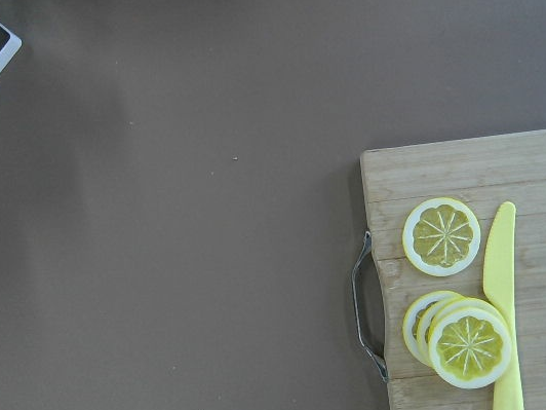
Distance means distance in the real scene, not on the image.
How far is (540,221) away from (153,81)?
31.9 cm

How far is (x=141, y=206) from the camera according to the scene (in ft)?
1.261

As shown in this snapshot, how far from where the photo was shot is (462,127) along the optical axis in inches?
14.70

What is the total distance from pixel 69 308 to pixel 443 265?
0.292 metres

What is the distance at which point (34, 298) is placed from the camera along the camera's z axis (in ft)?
1.262

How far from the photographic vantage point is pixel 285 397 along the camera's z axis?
1.212ft

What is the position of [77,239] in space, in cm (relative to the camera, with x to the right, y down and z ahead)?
(-15.7, 2.8, 38.6)

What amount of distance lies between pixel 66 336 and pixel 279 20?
305 millimetres

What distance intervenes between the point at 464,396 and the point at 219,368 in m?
0.184

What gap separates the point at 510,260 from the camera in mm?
346

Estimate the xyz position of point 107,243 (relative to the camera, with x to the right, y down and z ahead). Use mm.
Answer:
(-132, 30, 384)

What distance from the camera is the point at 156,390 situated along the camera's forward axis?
37.5cm

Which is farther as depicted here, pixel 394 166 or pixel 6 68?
pixel 6 68

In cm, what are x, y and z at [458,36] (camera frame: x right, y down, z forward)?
(14.7, -13.4, 37.7)

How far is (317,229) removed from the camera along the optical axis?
376 mm

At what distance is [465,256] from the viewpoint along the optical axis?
0.349m

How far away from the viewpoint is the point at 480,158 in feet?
1.168

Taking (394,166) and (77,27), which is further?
(77,27)

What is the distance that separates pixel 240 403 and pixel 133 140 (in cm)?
22.5

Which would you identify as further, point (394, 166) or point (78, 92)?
point (78, 92)

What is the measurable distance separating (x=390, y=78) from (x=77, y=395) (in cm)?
35.2
